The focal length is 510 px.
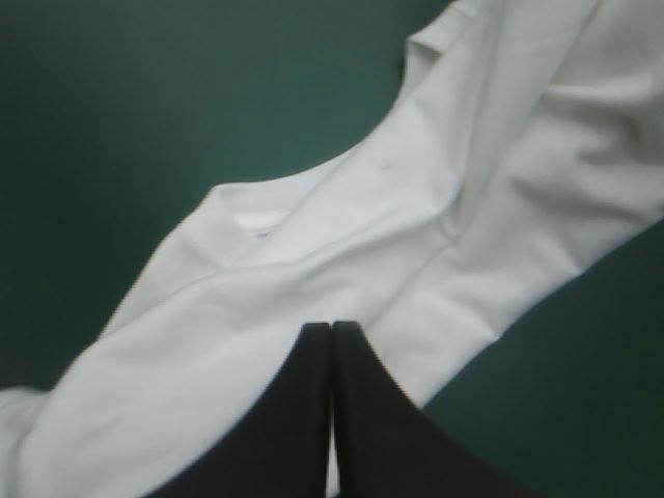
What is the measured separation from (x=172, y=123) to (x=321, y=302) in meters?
0.117

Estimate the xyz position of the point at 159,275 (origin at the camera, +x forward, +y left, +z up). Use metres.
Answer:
(0.247, 0.081, -0.025)

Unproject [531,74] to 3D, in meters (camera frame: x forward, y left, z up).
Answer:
(0.247, -0.097, 0.071)

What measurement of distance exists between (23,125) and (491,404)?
27.1cm

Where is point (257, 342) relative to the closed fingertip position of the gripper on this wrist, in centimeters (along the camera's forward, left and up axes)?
(12.0, 3.4, -2.4)

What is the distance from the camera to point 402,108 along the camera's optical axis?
10.34 inches

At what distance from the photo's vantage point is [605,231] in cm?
26.2

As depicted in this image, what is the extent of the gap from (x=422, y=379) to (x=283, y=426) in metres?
0.189

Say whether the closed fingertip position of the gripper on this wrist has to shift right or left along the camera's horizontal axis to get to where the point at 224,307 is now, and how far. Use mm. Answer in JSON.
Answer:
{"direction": "left", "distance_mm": 49}

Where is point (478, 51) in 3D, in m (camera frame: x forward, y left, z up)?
(0.261, -0.076, 0.087)

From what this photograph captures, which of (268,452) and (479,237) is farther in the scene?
(479,237)

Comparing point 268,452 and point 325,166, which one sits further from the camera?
point 325,166

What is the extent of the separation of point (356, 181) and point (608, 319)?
0.147 m

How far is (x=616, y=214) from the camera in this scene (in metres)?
0.259

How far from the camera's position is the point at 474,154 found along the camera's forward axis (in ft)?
0.834

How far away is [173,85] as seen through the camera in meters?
0.262

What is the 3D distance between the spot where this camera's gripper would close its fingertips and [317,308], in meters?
0.124

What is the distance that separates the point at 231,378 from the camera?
237mm

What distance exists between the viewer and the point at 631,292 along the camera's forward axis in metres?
0.267

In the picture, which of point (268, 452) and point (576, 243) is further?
point (576, 243)

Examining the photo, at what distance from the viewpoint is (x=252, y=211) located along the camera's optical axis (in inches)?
10.11

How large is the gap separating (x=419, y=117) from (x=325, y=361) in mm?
190

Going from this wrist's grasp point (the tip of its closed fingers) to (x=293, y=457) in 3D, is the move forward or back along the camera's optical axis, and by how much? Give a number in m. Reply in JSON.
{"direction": "back", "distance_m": 0.053}

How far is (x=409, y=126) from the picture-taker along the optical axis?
10.26 inches

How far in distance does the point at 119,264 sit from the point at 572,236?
22.6 centimetres
